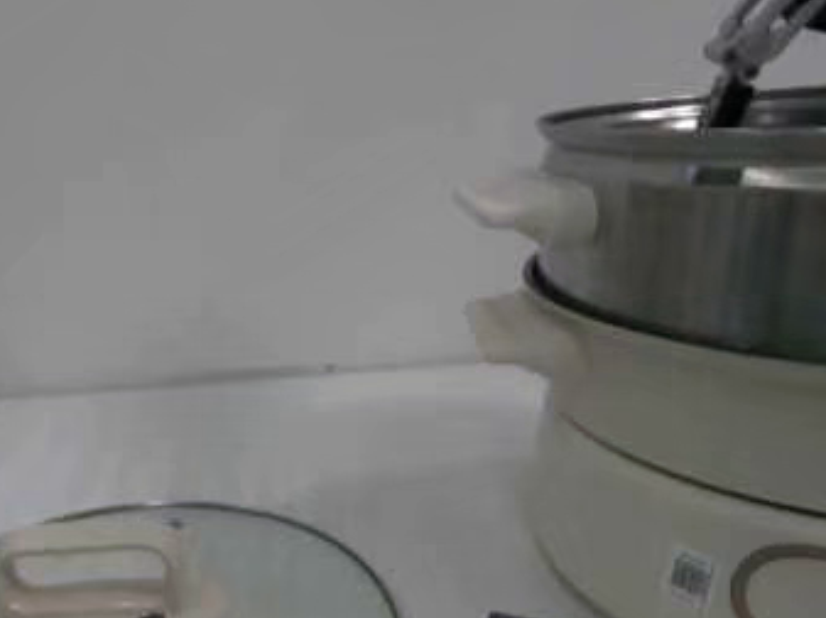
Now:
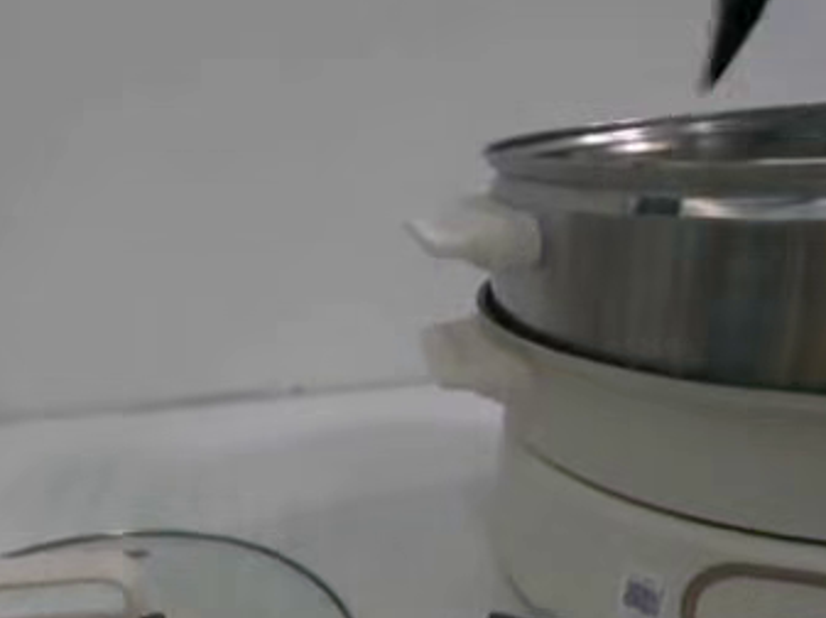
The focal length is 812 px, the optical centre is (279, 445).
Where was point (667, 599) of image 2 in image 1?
[717, 580]
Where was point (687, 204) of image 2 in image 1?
[749, 174]
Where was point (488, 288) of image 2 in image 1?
[536, 260]
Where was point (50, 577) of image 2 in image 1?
[88, 544]
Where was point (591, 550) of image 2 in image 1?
[637, 529]
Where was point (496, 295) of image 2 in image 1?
[544, 268]
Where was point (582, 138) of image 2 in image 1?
[641, 114]
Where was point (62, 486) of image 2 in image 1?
[94, 459]
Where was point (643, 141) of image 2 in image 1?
[696, 116]
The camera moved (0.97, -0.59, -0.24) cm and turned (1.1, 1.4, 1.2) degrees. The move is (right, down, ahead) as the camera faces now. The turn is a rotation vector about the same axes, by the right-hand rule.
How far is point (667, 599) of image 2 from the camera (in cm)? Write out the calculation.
In image 1: (717, 580)
Lens distortion: small
Without the rotation = (717, 580) rotated by (-1.1, -1.4, -1.2) degrees = (696, 585)
Parallax in x = 696 − 667 = 29 px
Pixels from centre = 696 − 279 = 417 px
Depth = (focal length × move right − pixels from centre × move ahead) / parallax = (812 × 0.97 − 417 × (-0.24)) / 29 = (787.64 − (-100.08)) / 29 = 887.72 / 29 = 30.6 cm
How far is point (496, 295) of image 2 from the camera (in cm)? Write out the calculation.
In image 1: (544, 268)
Lens distortion: small
Without the rotation = (544, 268) rotated by (-1.1, -1.4, -1.2) degrees = (518, 280)
Parallax in x = 518 − 496 = 22 px
Pixels from centre = 518 − 279 = 239 px
Depth = (focal length × move right − pixels from centre × move ahead) / parallax = (812 × 0.97 − 239 × (-0.24)) / 22 = (787.64 − (-57.36)) / 22 = 845 / 22 = 38.4 cm
